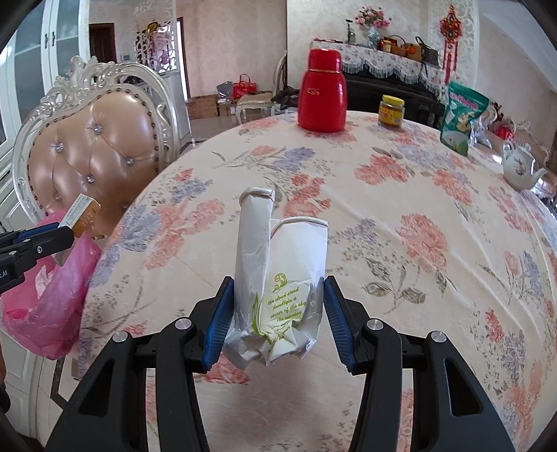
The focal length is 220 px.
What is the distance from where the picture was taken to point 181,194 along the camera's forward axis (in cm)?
34.0

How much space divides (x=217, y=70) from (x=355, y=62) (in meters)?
2.554

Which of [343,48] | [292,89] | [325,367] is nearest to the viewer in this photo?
[325,367]

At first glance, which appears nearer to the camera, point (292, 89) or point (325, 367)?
point (325, 367)

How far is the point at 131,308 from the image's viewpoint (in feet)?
0.619

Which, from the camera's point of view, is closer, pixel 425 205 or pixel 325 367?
pixel 325 367

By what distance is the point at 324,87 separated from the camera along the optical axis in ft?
1.533

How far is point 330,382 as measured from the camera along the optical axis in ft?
0.472

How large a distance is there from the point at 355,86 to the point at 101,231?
92.31 inches

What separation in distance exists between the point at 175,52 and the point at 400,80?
9.648ft

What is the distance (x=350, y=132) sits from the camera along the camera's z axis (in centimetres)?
55.3

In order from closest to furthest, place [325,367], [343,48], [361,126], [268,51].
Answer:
[325,367] → [361,126] → [343,48] → [268,51]

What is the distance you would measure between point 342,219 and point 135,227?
0.996ft

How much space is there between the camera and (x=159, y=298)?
0.661ft

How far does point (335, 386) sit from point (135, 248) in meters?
0.283

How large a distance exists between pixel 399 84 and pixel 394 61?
276mm

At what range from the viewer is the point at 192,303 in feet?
0.655

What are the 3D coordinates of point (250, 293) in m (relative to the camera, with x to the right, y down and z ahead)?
(-0.013, 0.031, 0.099)

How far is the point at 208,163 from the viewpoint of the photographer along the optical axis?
416 mm

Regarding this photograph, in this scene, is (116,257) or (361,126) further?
(361,126)

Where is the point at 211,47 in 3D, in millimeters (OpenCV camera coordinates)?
(-1176, -3119, 2768)

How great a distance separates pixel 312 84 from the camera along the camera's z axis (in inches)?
18.64

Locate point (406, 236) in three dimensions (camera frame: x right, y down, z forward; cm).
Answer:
(17.5, 1.4, 26.5)
